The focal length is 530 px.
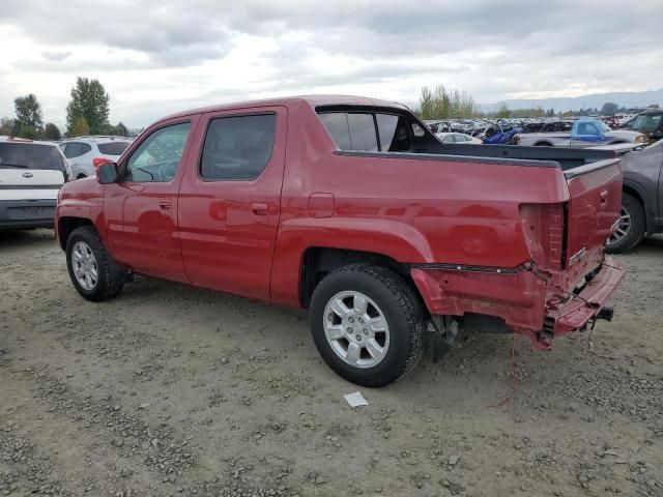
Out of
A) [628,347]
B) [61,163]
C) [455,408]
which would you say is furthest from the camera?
[61,163]

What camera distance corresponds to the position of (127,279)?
5320mm

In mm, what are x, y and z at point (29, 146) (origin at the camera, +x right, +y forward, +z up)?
(-4856, 8523, 1641)

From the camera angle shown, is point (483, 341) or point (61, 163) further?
point (61, 163)

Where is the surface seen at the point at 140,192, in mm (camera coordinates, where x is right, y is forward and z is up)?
(-1641, 4551, 485)

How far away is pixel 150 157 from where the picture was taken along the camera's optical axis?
183 inches

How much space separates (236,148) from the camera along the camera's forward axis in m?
3.95

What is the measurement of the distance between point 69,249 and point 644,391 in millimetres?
5214

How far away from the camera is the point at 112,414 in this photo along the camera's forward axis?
128 inches

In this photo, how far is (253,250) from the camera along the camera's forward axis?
3.78 m

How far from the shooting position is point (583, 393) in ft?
10.8

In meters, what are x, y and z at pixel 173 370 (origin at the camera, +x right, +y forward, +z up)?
(-1.14, 3.83, -0.88)

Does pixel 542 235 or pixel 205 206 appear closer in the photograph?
pixel 542 235

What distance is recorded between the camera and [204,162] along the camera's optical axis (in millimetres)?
4113

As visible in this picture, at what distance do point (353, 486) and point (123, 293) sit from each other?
3.93 metres

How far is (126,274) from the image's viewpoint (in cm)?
530

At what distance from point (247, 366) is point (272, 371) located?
22 centimetres

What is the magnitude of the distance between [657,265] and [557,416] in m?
3.80

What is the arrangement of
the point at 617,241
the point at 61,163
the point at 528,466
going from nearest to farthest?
the point at 528,466 → the point at 617,241 → the point at 61,163

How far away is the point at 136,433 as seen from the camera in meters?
3.05

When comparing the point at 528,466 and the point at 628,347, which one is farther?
the point at 628,347

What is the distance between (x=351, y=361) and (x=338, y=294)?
0.45 metres

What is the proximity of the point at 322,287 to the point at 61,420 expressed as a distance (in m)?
1.78
